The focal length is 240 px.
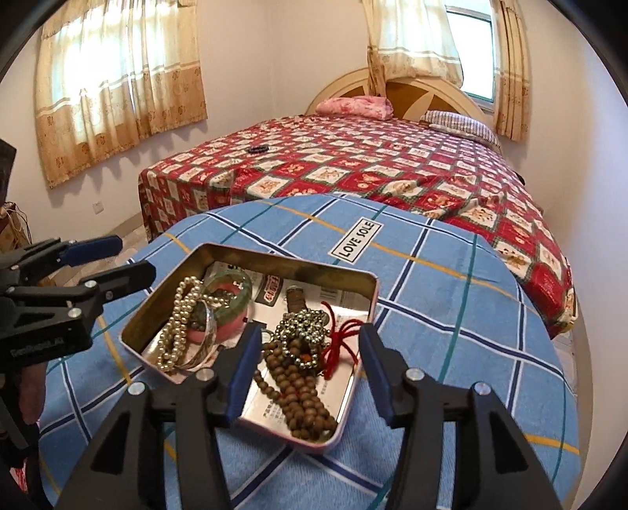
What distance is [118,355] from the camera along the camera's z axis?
0.187 m

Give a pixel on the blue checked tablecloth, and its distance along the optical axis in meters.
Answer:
[451,314], 0.208 meters

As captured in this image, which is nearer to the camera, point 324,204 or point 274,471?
point 274,471

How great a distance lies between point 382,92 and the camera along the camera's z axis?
164.6 centimetres

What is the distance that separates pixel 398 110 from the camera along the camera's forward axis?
1706 mm

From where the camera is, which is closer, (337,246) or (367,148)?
(337,246)

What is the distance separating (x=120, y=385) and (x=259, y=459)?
156 mm

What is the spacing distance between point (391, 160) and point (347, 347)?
641 millimetres

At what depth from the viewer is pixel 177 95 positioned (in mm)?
1388

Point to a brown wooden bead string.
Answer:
(302, 400)

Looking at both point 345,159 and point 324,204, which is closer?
point 324,204

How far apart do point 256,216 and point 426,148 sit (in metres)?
0.898

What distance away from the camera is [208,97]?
5.482 feet

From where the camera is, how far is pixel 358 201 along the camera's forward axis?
386mm

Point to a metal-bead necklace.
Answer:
(304, 334)

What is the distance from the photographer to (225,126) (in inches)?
78.79

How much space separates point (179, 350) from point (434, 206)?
0.437 m

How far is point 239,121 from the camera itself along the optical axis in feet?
6.906

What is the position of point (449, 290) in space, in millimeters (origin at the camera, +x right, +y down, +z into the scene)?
(157, 25, 230)

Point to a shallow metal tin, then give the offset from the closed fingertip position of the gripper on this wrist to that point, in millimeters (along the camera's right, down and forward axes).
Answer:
(220, 251), offset (-98, -55, 131)

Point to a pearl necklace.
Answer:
[177,314]

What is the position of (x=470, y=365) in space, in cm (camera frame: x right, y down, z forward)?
(14.5, 8.6, 16.4)
